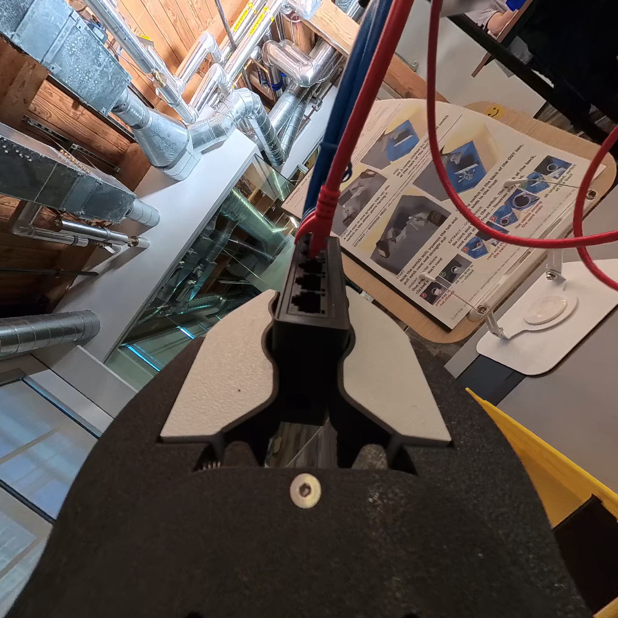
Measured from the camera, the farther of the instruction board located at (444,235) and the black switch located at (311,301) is the instruction board.
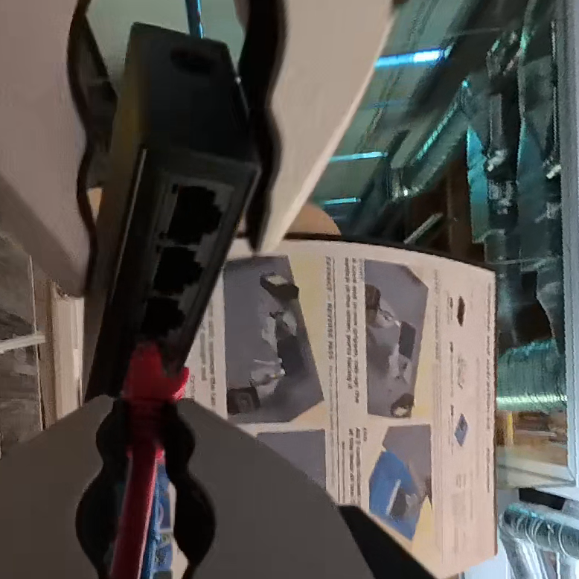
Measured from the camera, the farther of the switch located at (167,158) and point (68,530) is the switch located at (167,158).
